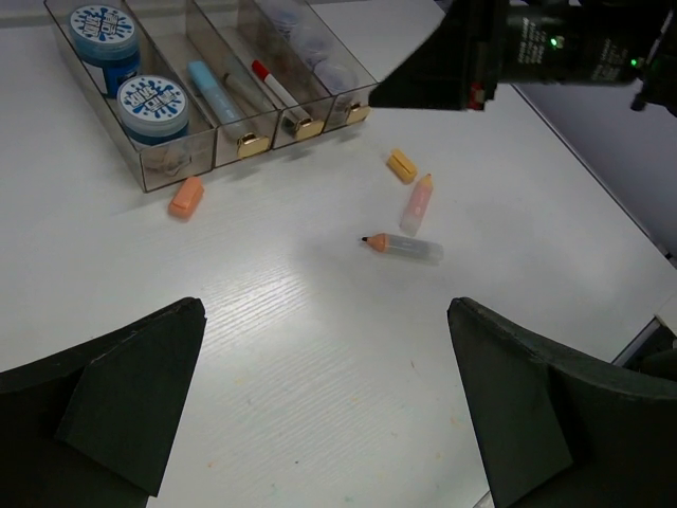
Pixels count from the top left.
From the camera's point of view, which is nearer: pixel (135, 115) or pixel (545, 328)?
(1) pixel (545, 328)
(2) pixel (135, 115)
2
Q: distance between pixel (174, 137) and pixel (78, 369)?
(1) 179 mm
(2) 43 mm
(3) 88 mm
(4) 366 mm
4
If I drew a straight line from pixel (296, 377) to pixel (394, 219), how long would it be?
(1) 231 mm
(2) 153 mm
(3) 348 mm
1
